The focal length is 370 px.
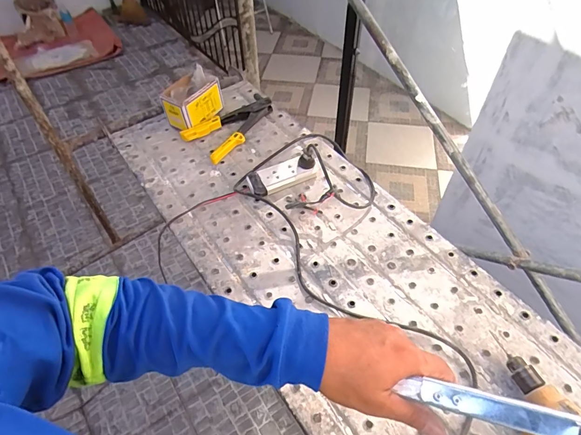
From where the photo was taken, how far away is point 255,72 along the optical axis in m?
1.253

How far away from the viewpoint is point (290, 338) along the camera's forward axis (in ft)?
0.959

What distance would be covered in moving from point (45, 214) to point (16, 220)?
0.471 ft

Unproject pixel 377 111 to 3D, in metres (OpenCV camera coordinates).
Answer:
(0.660, -0.801, 2.808)

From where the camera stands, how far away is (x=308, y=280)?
674mm

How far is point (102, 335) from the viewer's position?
31.6 centimetres

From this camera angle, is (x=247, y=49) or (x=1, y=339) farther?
(x=247, y=49)

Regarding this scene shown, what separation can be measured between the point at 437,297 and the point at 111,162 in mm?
2393

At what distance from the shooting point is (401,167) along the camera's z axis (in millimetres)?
2278

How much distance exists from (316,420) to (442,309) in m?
0.278

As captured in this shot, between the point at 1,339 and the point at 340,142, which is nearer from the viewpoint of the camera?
the point at 1,339

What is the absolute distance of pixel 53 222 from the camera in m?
2.035

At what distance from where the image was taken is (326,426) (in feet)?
1.723

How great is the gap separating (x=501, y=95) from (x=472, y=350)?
51.7 cm

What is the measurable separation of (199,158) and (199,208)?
6.97 inches

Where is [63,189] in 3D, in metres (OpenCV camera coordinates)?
(-1.347, -0.164, 2.200)

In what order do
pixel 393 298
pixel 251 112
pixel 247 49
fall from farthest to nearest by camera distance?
pixel 247 49 → pixel 251 112 → pixel 393 298

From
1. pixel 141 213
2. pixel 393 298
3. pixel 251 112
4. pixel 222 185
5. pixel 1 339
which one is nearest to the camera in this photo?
pixel 1 339

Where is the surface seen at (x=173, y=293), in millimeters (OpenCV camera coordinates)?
(-108, 70, 343)

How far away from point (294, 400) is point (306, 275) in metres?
0.212

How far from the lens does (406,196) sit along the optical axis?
6.912 ft

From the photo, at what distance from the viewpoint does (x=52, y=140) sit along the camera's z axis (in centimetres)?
93.7

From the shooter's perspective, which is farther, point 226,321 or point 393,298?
point 393,298
